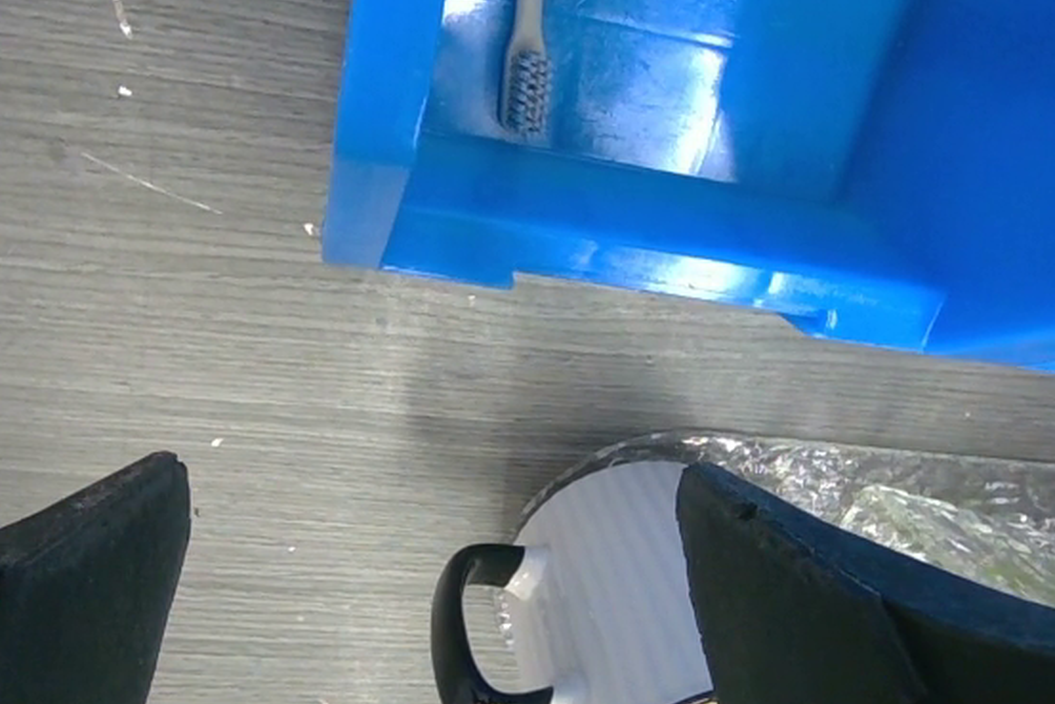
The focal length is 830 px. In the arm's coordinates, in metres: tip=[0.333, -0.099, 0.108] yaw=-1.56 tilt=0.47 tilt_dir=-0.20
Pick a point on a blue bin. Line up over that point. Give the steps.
Blue bin: pixel (897, 140)
Where the gripper would land: (401, 306)
Gap right in the image: about 0.125 m
Gap up in the image: about 0.048 m
Image right, in the arm's axes = (cos(yaw), sin(yaw)) = (cos(-1.56), sin(-1.56)) = (0.011, -1.000)
Image up, in the arm's axes = (-sin(yaw), cos(yaw)) = (1.000, 0.011)
Move = gap right * image right + gap up * image up = 0.125 * (0.011, -1.000) + 0.048 * (1.000, 0.011) = (0.049, -0.124) m
Goal = tip + move = (0.333, -0.099) + (0.049, -0.124) = (0.382, -0.223) m
Length of the move = sqrt(0.049^2 + (-0.124)^2) = 0.133 m
Lined up before the move (within 0.02 m)? 0.133 >= 0.02, so no
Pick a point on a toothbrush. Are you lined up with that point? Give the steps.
Toothbrush: pixel (525, 82)
Where the gripper would land: (401, 306)
Gap right in the image: about 0.030 m
Gap up in the image: about 0.062 m
Image right, in the arm's axes = (cos(yaw), sin(yaw)) = (cos(-1.56), sin(-1.56)) = (0.011, -1.000)
Image up, in the arm's axes = (-sin(yaw), cos(yaw)) = (1.000, 0.011)
Move = gap right * image right + gap up * image up = 0.030 * (0.011, -1.000) + 0.062 * (1.000, 0.011) = (0.062, -0.029) m
Goal = tip + move = (0.333, -0.099) + (0.062, -0.029) = (0.395, -0.128) m
Length of the move = sqrt(0.062^2 + (-0.029)^2) = 0.068 m
Lined up (within 0.02 m)? 0.068 >= 0.02, so no
